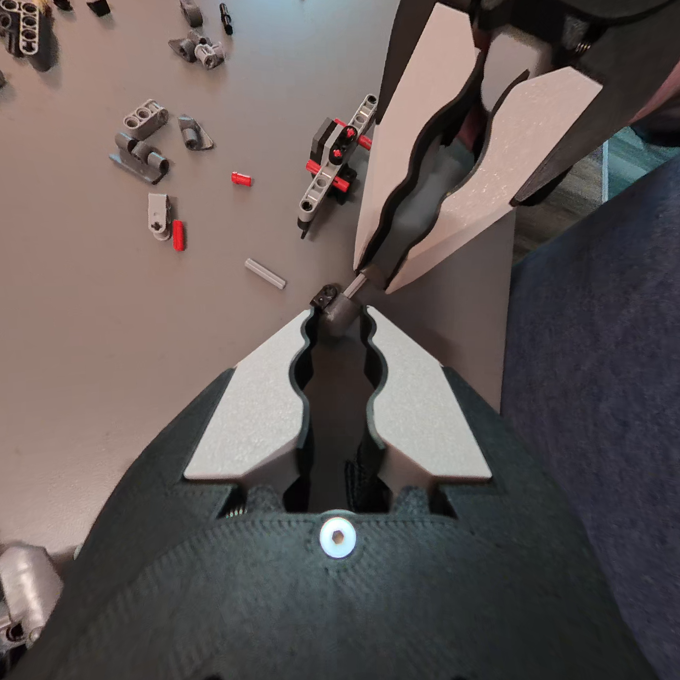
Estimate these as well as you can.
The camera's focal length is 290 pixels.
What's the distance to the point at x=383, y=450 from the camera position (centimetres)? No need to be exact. 7
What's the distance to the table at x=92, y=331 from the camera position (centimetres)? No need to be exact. 13
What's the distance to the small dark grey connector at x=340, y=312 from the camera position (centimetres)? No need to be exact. 15
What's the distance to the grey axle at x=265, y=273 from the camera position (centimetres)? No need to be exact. 15
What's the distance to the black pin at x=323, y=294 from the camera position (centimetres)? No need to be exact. 15
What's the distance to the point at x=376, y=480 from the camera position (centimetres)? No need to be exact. 15
